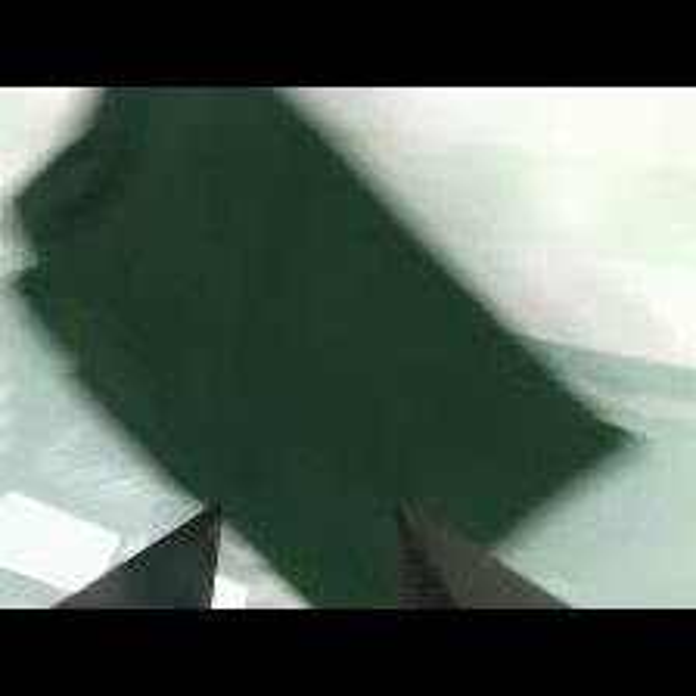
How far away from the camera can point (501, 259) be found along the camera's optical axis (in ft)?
1.082

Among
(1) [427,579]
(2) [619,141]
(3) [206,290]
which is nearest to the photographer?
(1) [427,579]

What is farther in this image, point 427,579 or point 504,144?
point 504,144

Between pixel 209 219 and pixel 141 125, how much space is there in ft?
0.233

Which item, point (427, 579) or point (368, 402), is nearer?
point (427, 579)

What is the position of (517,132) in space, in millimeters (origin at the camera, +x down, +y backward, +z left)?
(-113, -315, -95)

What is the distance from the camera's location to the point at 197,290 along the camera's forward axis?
41.7 centimetres

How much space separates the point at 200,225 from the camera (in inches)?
16.05

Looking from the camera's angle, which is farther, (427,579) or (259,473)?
(259,473)

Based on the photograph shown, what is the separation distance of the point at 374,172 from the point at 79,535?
1.083 ft

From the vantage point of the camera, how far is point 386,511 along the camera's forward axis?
0.383 metres

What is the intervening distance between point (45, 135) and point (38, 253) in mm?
74

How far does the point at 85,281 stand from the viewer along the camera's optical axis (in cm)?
45.7

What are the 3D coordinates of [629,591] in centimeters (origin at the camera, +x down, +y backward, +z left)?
(9.4, -32.8, -15.0)

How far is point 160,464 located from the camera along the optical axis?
0.455 m

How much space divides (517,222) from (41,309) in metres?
0.317

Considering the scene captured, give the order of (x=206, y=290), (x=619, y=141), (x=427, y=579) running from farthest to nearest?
(x=206, y=290), (x=619, y=141), (x=427, y=579)

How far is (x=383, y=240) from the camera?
356 mm

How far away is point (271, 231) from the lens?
387mm

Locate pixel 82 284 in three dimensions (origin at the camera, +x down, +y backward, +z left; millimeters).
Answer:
(-66, -459, 142)

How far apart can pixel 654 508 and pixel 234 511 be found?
232mm

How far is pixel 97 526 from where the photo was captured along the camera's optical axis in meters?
0.500

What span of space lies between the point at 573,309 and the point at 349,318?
111mm
